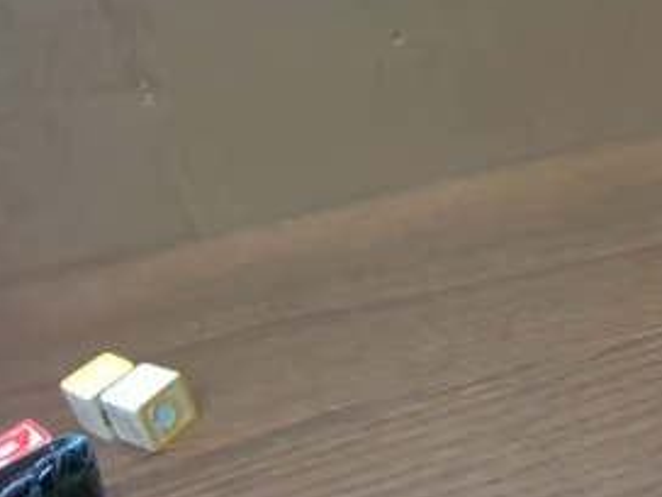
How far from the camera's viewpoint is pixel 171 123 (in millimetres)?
625

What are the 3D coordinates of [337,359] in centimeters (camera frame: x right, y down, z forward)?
(0.5, 6.2, 45.8)

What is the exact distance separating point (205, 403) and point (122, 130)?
260mm

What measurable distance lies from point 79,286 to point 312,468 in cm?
32.4

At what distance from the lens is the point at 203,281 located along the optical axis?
1.947ft

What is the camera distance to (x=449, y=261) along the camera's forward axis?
0.516m

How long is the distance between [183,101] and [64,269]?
0.570ft

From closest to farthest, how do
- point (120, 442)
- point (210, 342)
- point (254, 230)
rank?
point (120, 442)
point (210, 342)
point (254, 230)

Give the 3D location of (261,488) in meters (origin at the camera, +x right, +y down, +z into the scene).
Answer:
(-0.030, 0.110, 0.386)

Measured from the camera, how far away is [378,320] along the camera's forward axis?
48.0 centimetres

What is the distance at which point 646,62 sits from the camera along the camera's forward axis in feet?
1.905

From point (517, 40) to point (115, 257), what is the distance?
0.363m

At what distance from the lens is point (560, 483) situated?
32.9 centimetres

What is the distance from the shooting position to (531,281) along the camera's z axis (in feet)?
1.534

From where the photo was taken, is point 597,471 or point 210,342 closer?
point 597,471

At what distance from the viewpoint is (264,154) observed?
2.079 ft

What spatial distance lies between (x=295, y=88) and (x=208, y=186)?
10.7 centimetres

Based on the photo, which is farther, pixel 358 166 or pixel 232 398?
pixel 358 166

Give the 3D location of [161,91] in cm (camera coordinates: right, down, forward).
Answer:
(-12.3, -11.8, 61.5)

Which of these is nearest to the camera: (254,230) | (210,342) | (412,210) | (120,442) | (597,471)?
(597,471)

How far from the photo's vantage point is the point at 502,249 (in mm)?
509

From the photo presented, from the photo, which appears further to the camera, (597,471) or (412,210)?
(412,210)

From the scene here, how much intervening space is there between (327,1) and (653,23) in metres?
0.249
